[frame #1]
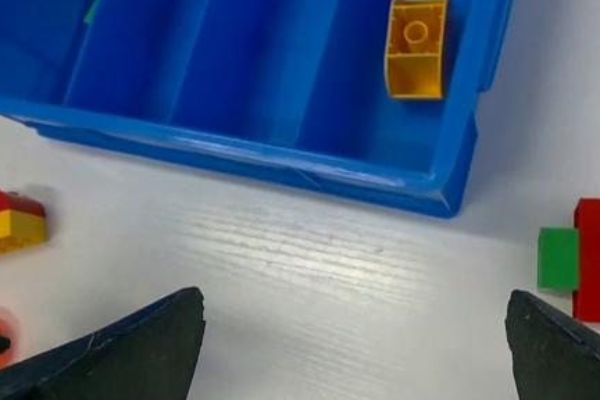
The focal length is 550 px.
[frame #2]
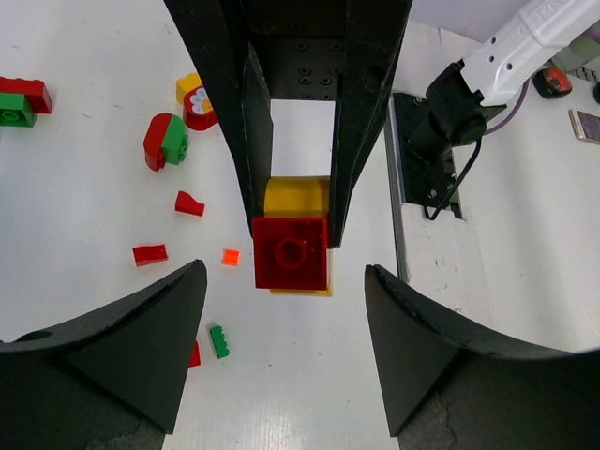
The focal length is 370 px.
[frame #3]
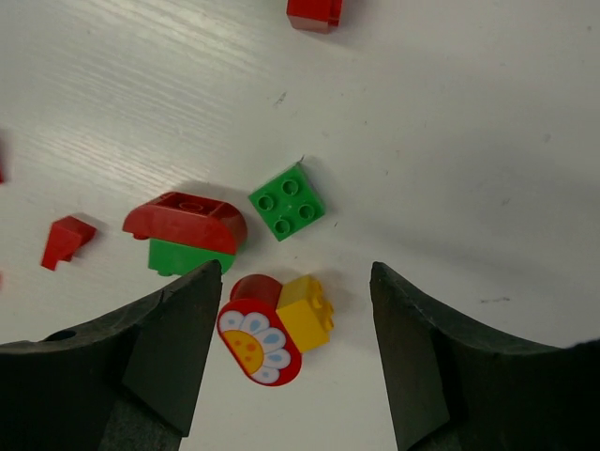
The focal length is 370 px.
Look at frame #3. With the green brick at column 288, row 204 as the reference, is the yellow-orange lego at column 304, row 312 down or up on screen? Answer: down
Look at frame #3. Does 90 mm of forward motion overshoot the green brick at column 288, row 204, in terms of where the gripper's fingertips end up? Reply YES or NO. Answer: YES
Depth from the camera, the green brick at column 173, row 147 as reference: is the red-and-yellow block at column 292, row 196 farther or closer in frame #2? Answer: closer
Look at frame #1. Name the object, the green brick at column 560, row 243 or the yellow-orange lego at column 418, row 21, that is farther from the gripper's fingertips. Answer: the yellow-orange lego
